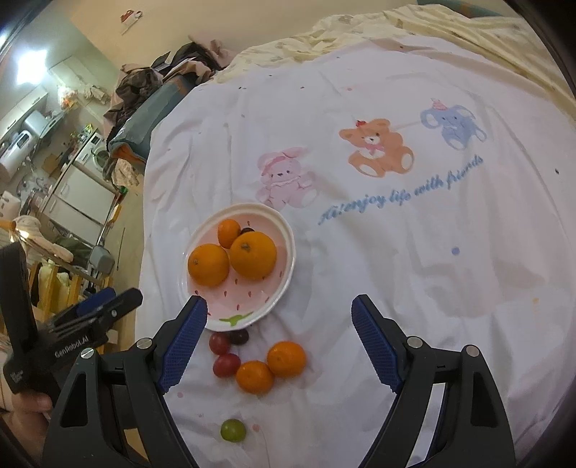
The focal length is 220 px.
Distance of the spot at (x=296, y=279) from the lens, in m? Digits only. 0.276
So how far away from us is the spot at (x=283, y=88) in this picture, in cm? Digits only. 50.1
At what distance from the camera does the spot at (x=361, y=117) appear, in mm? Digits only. 343
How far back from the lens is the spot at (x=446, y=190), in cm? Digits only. 22.6
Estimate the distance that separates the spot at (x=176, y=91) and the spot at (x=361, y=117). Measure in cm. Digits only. 71.8
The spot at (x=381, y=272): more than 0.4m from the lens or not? nope
